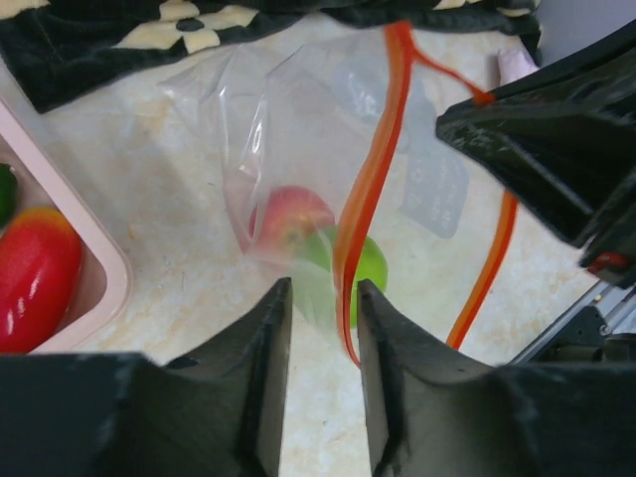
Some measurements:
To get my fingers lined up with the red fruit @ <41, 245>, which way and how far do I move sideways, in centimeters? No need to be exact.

The TCP must translate sideways to align with the red fruit @ <41, 245>, by 22 centimeters to the left.

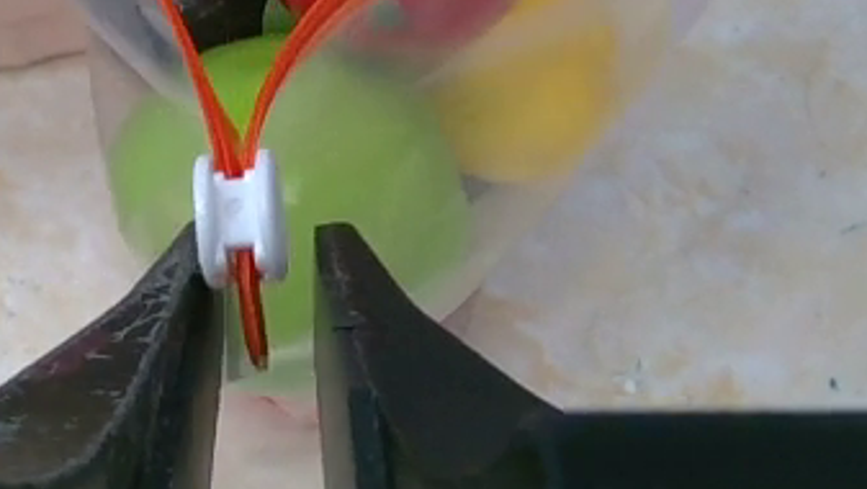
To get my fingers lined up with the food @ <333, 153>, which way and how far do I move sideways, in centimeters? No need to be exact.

The TCP must translate sideways to align with the food @ <333, 153>, by 1 centimeter to the right.

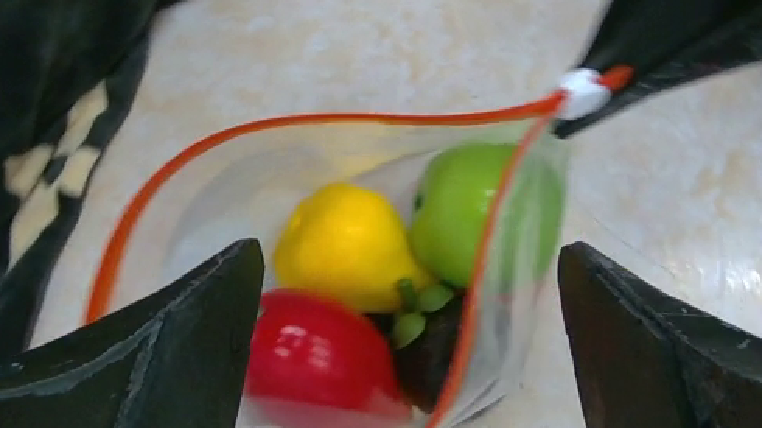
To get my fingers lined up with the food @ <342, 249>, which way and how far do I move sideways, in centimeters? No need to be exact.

The TCP must translate sideways to align with the food @ <342, 249>, by 3 centimeters to the left.

